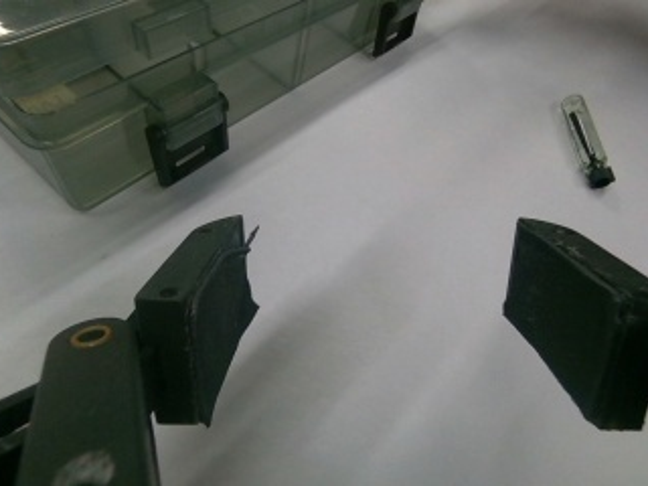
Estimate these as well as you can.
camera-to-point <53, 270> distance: 13.0 centimeters.
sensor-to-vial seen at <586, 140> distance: 19.3 centimeters.
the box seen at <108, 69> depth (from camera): 11.1 centimeters.
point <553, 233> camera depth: 7.6 centimeters.
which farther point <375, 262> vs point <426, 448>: Point <375, 262>.
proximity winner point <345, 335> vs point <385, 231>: Point <345, 335>.
